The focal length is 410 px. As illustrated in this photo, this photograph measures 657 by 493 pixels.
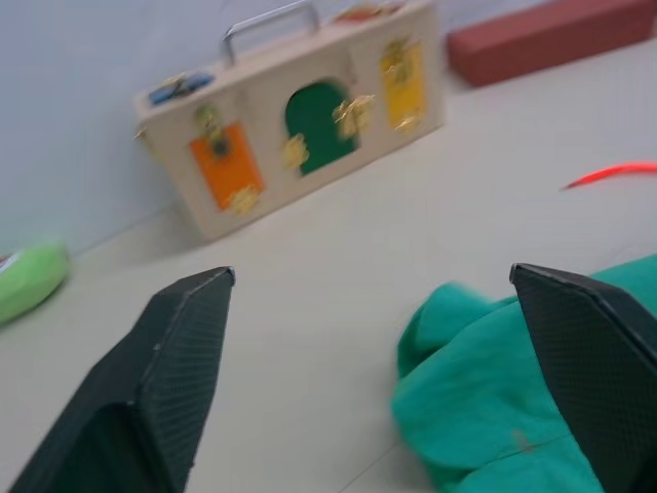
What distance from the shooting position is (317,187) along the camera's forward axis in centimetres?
44.1

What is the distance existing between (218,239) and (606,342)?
16.20 inches

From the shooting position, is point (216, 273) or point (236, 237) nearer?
point (216, 273)

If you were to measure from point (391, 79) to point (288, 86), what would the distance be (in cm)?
11.6

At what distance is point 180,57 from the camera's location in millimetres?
419

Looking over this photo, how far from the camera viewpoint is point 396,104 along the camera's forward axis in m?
0.439

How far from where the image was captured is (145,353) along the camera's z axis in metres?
0.062

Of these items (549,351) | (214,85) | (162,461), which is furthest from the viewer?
(214,85)

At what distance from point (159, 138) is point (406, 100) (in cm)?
26.0

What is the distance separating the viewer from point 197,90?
355 mm

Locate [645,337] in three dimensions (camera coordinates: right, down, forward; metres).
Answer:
(0.050, 0.014, 0.062)

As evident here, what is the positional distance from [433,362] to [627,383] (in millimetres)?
137

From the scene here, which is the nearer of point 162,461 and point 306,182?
point 162,461

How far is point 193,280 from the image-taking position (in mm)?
87

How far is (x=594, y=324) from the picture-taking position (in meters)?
0.070

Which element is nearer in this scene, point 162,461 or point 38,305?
point 162,461

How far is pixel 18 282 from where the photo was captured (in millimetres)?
407

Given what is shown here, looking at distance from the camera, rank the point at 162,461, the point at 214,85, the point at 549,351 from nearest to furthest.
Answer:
the point at 162,461 → the point at 549,351 → the point at 214,85

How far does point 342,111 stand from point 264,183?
0.109m

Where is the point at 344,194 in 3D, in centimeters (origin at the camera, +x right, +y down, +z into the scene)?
(2.0, -5.7, 45.2)

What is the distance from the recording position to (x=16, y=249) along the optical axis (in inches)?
16.48

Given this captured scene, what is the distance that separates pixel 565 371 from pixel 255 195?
358 millimetres

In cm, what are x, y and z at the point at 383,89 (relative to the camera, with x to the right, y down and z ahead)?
(6.0, -16.3, 42.2)
